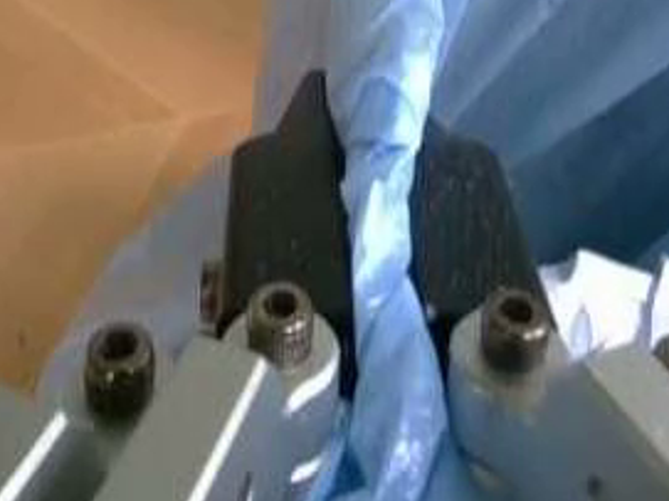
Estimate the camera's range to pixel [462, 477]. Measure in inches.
3.8
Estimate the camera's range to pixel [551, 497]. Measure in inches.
3.5
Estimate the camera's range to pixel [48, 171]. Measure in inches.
20.1
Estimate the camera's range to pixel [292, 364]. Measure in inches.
3.6
